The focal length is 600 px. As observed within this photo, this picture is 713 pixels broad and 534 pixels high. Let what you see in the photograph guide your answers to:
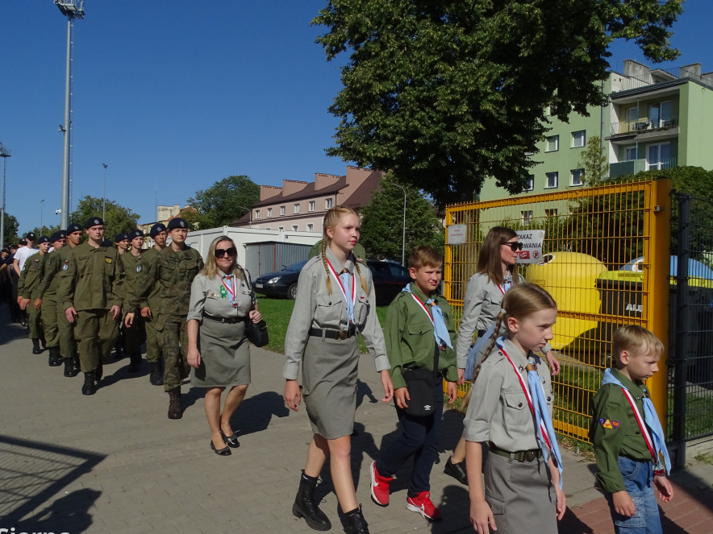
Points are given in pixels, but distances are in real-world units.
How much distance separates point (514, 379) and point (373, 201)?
49.1 meters

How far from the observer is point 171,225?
6.54m

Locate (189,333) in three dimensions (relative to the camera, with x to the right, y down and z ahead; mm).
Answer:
(-1446, 580, 5152)

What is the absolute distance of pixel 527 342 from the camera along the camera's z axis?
2621 millimetres

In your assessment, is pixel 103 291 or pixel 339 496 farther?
pixel 103 291

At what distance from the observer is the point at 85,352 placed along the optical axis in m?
7.54

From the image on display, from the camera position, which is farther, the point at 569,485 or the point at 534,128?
the point at 534,128

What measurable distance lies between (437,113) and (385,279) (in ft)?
23.3

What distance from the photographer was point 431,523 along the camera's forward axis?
4.04 m

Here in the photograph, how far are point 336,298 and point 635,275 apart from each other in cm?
271

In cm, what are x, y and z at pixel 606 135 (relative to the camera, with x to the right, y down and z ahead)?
(1955, -1032, 4713)

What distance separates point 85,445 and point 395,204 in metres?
45.5

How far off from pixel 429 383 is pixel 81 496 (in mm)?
2612

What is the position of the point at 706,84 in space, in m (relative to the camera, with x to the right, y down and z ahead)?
(25.43, -13.25, 43.79)

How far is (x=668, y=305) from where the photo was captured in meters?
4.98

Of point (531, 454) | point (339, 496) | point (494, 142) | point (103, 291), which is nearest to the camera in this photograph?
point (531, 454)

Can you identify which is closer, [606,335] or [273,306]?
[606,335]

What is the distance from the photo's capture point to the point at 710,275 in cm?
537

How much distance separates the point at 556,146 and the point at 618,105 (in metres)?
5.41

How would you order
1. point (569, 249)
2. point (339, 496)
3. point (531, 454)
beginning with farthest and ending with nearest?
point (569, 249) > point (339, 496) > point (531, 454)

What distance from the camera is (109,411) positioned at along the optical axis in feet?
21.9

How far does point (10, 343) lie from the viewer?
1171 centimetres

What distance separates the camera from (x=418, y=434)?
13.4ft
